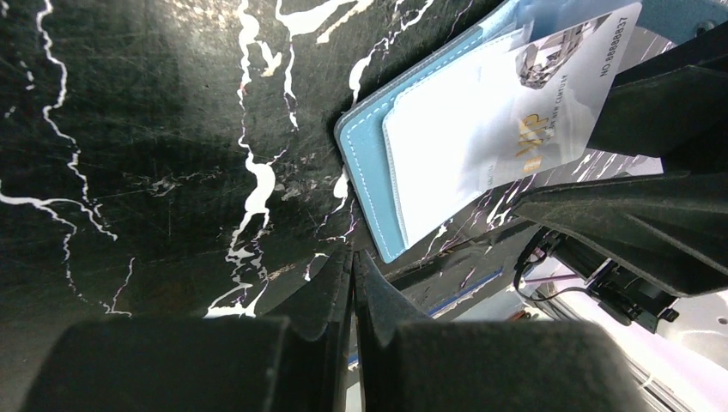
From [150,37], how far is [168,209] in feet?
0.138

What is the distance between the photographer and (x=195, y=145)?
87 millimetres

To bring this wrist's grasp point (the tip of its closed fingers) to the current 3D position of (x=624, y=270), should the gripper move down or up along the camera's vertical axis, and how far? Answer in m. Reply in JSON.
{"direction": "down", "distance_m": 0.055}

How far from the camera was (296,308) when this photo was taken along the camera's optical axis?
0.084m

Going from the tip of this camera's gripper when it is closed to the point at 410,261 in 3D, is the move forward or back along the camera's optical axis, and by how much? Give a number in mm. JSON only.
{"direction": "forward", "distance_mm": 77}

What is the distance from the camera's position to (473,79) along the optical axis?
0.414 ft

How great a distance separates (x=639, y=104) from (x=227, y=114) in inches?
6.80

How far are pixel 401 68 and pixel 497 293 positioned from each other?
1.488ft

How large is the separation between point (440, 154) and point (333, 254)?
0.188 ft

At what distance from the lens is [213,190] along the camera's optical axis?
0.324 ft

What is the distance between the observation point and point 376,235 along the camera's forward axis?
0.542ft

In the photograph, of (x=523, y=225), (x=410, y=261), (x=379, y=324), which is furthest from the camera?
(x=523, y=225)

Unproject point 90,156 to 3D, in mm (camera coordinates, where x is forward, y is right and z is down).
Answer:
(74, -54, -11)

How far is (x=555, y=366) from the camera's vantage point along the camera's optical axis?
0.031m

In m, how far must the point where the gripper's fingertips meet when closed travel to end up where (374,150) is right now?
0.046

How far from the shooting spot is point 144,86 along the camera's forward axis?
0.236 ft

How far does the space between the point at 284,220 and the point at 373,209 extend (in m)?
0.039

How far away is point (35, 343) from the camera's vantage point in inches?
3.69

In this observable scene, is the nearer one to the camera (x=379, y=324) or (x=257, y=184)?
(x=379, y=324)

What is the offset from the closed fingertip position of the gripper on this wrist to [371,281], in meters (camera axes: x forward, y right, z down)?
(-0.045, 0.006, 0.002)

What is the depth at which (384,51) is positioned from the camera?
4.14 inches

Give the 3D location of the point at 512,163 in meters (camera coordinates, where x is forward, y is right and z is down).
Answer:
(0.175, 0.074, -0.022)

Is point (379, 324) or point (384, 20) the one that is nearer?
point (379, 324)

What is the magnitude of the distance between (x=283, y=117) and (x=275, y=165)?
1.5 centimetres

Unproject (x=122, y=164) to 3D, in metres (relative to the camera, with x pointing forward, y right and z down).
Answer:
(0.079, -0.050, -0.010)

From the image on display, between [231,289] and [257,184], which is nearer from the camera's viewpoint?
[257,184]

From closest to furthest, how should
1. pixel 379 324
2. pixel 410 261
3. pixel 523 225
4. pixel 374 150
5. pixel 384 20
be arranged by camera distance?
pixel 379 324 < pixel 384 20 < pixel 374 150 < pixel 410 261 < pixel 523 225
